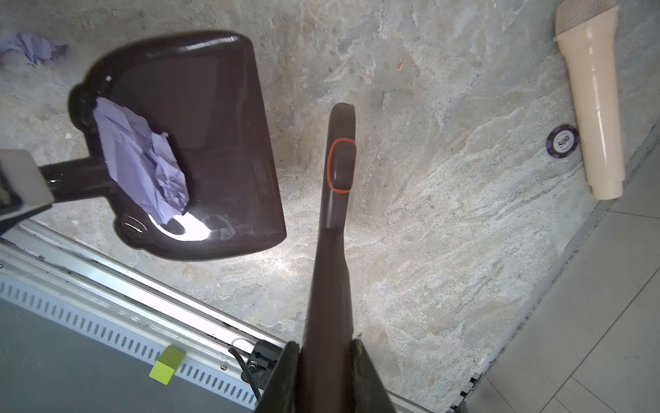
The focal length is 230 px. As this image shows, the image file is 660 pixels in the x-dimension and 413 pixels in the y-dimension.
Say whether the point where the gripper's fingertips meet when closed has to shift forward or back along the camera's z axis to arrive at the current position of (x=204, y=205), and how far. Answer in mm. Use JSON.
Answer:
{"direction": "forward", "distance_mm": 113}

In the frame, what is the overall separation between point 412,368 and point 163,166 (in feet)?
1.42

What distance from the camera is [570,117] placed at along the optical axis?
0.31 meters

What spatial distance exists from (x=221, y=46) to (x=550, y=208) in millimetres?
445

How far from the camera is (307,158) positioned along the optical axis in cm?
31.6

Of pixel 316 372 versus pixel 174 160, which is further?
pixel 174 160

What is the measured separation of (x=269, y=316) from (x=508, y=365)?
42.2 cm

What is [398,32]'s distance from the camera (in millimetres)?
287

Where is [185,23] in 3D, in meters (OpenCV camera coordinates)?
(-0.163, -0.230, 0.285)

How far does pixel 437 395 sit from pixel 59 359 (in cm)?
62.2

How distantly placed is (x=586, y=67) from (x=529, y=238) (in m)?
0.20

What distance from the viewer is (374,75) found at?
0.972 feet

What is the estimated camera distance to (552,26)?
0.29m

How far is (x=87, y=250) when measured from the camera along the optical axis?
34.0cm

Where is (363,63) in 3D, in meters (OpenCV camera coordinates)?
(0.057, -0.190, 0.293)

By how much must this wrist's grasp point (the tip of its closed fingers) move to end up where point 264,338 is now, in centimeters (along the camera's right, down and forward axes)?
(-8.3, 11.9, 27.3)

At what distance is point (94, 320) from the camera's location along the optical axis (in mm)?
357

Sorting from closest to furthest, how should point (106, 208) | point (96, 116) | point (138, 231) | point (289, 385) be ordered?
point (289, 385)
point (96, 116)
point (138, 231)
point (106, 208)

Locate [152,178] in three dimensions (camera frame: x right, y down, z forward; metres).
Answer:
(-0.133, -0.034, 0.186)

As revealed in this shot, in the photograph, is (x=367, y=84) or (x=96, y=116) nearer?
(x=96, y=116)

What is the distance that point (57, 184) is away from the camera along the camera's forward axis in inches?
7.24

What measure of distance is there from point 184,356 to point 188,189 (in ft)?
0.95

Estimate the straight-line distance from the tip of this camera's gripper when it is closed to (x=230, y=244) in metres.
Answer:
0.16

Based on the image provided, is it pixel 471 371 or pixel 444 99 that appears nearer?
pixel 444 99

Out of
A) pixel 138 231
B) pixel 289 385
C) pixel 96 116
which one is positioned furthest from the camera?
pixel 138 231

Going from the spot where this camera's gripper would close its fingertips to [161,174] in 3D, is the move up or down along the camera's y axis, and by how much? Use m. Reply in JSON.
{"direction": "up", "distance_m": 0.088}

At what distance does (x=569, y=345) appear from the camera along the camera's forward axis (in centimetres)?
34.5
